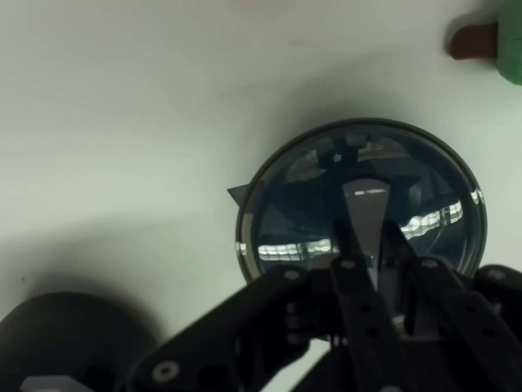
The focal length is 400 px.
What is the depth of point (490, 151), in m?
0.210
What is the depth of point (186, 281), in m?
0.253
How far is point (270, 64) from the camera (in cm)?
19.1
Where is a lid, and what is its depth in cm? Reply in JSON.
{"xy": [364, 157], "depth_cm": 17.2}
